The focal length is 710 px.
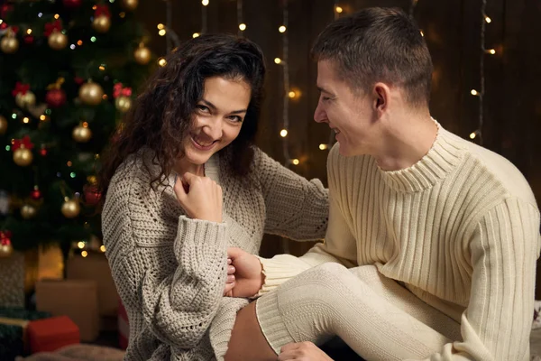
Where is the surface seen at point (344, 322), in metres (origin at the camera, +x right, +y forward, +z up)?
(0.16, 1.51, -0.30)

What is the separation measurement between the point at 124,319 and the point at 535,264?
2.06 meters

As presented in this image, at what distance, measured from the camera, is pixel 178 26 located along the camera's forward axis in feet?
11.5

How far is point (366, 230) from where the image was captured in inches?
70.4

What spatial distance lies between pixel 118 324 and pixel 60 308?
0.28 m

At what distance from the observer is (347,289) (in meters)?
1.53

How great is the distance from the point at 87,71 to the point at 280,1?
3.15 ft

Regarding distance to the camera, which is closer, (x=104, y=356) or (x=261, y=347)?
(x=261, y=347)

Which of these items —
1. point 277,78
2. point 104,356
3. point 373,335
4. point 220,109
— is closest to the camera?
point 373,335

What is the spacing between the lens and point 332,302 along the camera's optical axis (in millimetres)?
1517

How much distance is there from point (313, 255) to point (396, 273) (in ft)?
1.18

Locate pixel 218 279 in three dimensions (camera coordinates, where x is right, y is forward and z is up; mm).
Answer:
(-121, 1663, -231)

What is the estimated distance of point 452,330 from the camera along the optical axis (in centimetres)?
162

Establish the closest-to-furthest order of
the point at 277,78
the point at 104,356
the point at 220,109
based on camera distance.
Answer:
1. the point at 220,109
2. the point at 104,356
3. the point at 277,78

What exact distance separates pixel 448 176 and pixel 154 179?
73 cm

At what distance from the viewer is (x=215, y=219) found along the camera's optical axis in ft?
5.61

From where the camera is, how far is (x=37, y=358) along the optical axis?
9.06ft

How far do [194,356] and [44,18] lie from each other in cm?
195

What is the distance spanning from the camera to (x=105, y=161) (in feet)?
6.56

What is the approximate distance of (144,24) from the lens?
140 inches

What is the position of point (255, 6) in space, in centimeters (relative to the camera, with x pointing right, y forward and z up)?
(-7, 340, 83)

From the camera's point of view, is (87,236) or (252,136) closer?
(252,136)

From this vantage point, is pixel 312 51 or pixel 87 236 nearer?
pixel 312 51
